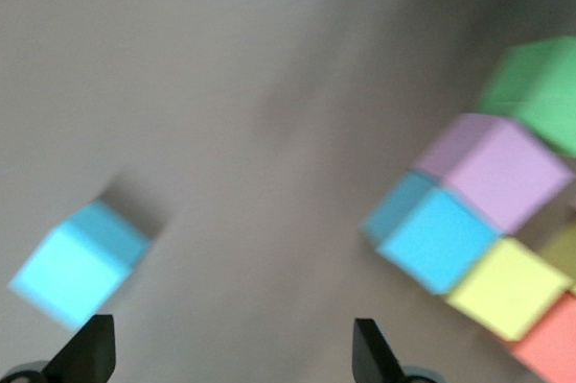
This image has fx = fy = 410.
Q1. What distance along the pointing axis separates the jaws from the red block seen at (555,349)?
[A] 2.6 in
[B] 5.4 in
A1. B

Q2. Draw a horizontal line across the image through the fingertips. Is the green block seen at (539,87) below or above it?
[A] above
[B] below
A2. A

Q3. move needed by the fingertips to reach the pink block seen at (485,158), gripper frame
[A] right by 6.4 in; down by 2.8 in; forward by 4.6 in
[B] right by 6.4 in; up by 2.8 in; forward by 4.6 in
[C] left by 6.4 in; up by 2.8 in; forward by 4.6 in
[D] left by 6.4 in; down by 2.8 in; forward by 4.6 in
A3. B

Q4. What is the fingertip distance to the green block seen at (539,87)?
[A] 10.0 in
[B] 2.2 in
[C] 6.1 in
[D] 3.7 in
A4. A

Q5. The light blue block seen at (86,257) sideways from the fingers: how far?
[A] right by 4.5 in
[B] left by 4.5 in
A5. B

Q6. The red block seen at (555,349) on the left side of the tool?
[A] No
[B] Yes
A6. A

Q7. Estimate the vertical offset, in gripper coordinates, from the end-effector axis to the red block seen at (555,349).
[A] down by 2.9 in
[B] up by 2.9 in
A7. A

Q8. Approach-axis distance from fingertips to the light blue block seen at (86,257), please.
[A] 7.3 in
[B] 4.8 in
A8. B

